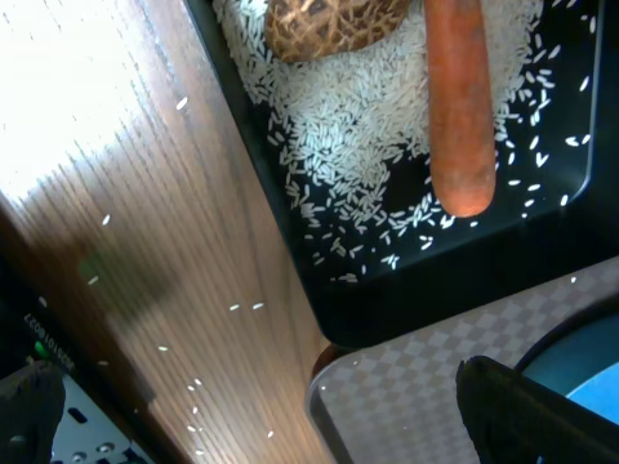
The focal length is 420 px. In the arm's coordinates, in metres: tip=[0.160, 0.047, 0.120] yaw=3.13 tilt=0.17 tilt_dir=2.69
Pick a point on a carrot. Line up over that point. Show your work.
Carrot: pixel (462, 159)
Going straight down, the gripper lands at: (219, 167)
Offset right in the picture ≈ 0.109 m
Offset up in the picture ≈ 0.011 m
Picture right, in the arm's axes = (cos(yaw), sin(yaw)) = (cos(3.13), sin(3.13)) = (-1.000, 0.012)
Picture up, in the arm's axes = (-sin(yaw), cos(yaw)) = (-0.012, -1.000)
Move = offset right * picture right + offset up * picture up = 0.109 * (-1.000, 0.012) + 0.011 * (-0.012, -1.000) = (-0.109, -0.010) m
Target = tip + move = (0.160, 0.047) + (-0.109, -0.010) = (0.051, 0.037) m
Distance to move = sqrt((-0.109)^2 + (-0.010)^2) = 0.109 m
Lined up before moving (within 0.02 m)? 0.109 >= 0.02, so no
